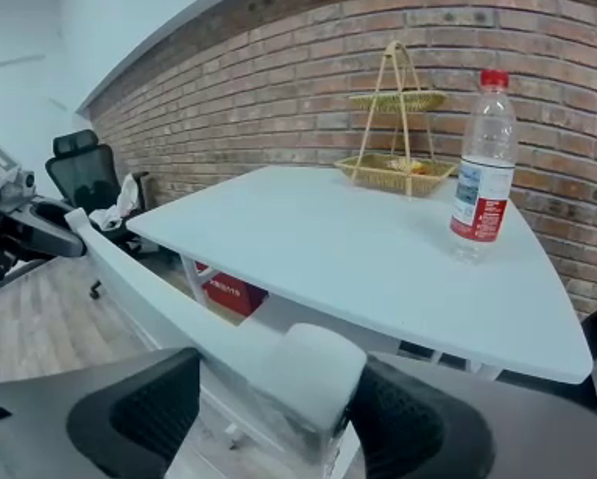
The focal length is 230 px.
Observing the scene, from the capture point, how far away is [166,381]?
69 millimetres

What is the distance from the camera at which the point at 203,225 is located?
43.3cm

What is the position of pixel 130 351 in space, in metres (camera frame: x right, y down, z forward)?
(-0.848, 0.584, 0.969)

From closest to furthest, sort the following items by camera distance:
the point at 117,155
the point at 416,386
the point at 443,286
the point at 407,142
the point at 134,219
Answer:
the point at 416,386 → the point at 443,286 → the point at 407,142 → the point at 134,219 → the point at 117,155

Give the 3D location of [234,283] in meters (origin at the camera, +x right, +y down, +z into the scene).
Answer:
(-0.307, 0.212, 1.104)

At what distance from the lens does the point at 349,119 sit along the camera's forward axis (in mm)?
706

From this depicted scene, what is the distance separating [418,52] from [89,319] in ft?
6.720

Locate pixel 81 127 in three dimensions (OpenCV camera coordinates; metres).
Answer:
(-2.263, -1.207, 1.766)

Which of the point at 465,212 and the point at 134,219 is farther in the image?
the point at 134,219

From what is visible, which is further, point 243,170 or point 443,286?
point 243,170

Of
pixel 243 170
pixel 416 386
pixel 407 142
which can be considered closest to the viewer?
pixel 416 386

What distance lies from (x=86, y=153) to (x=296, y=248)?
1.939 m

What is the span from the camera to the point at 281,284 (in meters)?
0.270

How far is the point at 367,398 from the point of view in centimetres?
8.1

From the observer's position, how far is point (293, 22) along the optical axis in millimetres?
628

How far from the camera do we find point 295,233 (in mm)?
380

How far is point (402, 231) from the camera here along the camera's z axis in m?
0.361

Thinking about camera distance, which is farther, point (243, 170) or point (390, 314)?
point (243, 170)

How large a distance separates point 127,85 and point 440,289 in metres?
1.990

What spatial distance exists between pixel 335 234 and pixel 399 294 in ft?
0.492

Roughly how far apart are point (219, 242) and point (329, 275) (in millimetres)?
192

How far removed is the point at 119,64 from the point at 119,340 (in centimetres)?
162.8

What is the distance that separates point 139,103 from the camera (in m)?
1.226
